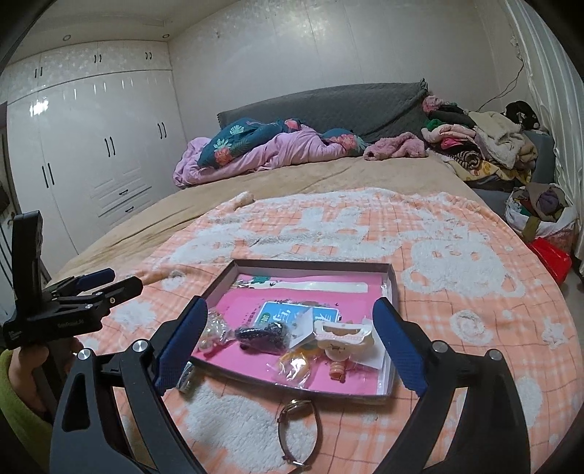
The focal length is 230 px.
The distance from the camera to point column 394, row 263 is 40 centimetres.
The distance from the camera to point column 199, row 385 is 24 centimetres.
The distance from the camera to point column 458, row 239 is 40 centimetres.
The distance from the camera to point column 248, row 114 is 207 centimetres.
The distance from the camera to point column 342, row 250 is 47 centimetres.
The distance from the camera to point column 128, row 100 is 167 centimetres.
